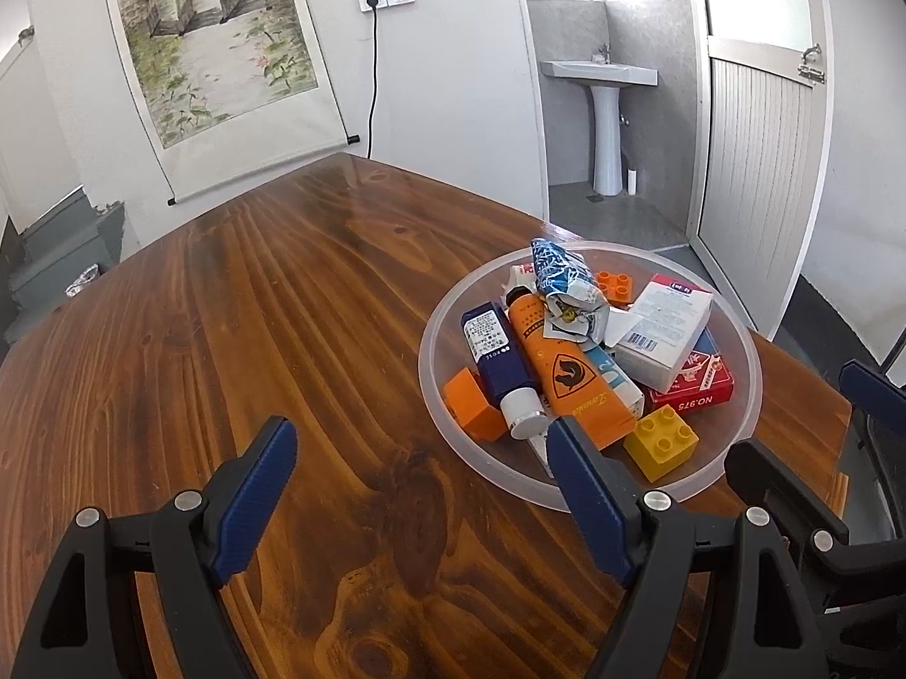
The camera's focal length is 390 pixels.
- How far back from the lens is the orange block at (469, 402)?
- 20.4 cm
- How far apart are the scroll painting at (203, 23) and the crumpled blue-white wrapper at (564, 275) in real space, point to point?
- 141.9 cm
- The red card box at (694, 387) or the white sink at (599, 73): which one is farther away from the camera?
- The white sink
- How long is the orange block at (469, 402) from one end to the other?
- 4.4 cm
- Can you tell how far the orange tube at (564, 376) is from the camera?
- 18.9 cm
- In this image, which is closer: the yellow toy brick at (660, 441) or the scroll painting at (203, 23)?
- The yellow toy brick
